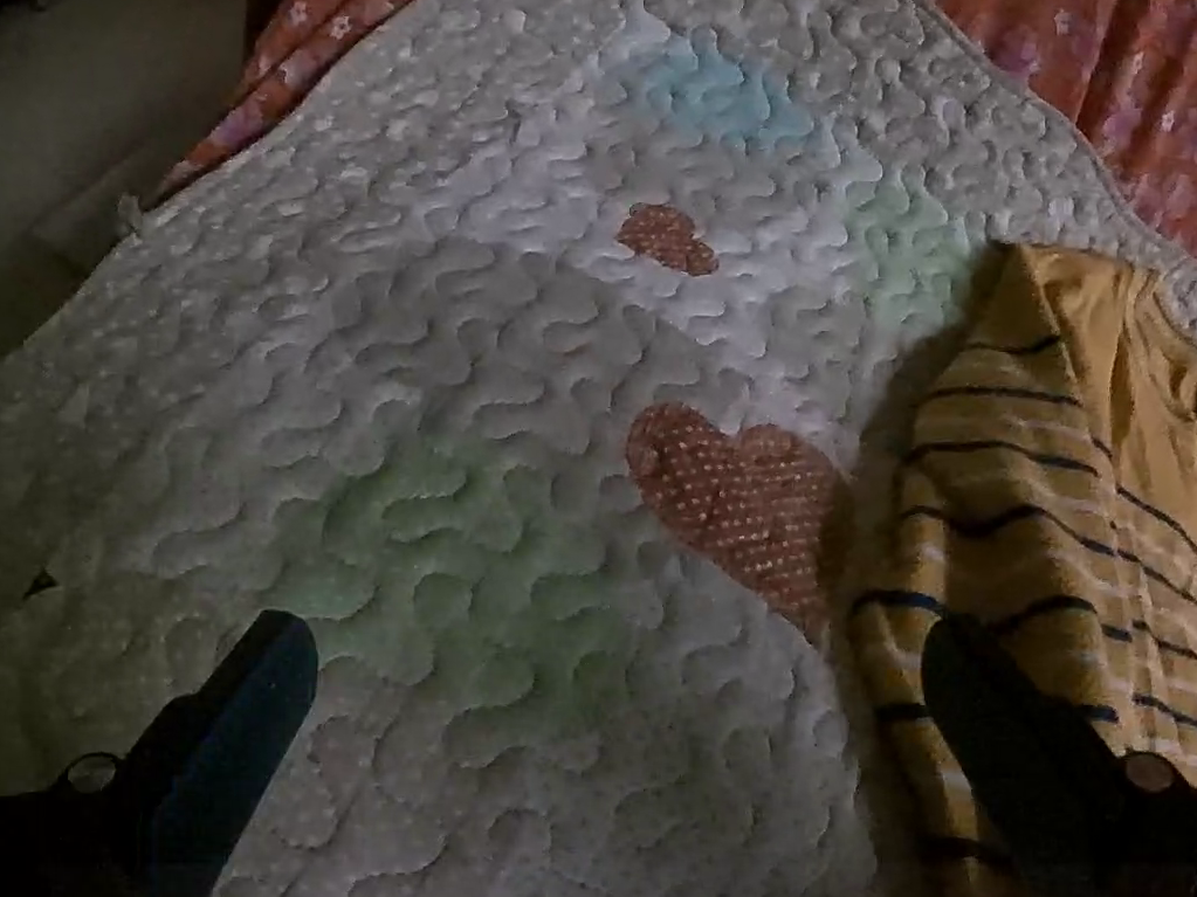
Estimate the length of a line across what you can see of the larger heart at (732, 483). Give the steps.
Actual span ~ 8.0 cm
Edges: (640, 415), (824, 550)
Apparent span = sqrt((824 - 640)**2 + (550 - 415)**2) = 228 px
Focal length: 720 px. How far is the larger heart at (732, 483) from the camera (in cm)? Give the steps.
Depth = focal length * actual span / apparent span = 720 * 8.0 / 228 = 25.3 cm
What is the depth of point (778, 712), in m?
0.186
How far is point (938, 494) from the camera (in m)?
0.256
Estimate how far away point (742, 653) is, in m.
0.195
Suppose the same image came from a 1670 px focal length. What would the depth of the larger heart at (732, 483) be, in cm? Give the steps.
Depth = focal length * actual span / apparent span = 1670 * 8.0 / 228 = 58.6 cm
